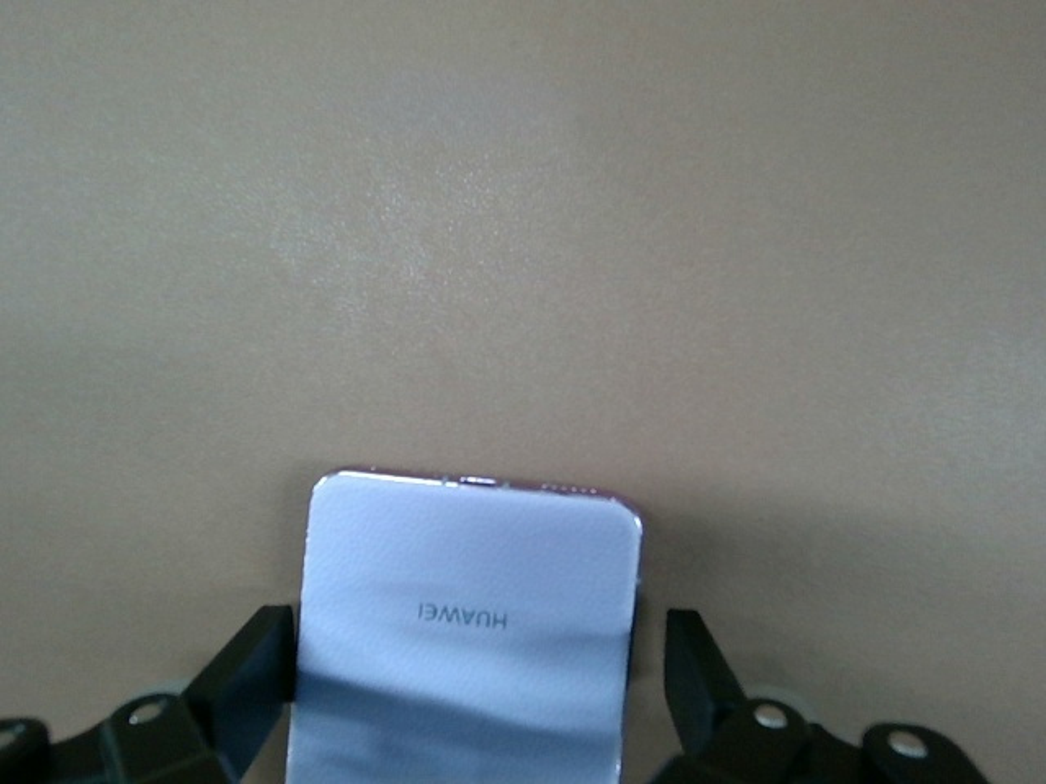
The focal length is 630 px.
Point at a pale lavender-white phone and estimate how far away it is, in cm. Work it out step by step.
Location: (469, 600)
Edge pixels: (301, 623), (628, 650)
Apparent span = √((628 − 301)² + (650 − 623)²) = 328 px
True span ≈ 7.5 cm
Depth = focal length × true span ÷ apparent span = 630 × 7.5 ÷ 328 = 14.4 cm
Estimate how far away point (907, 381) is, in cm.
15.9
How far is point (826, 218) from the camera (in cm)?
15.9
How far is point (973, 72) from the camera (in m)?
0.16
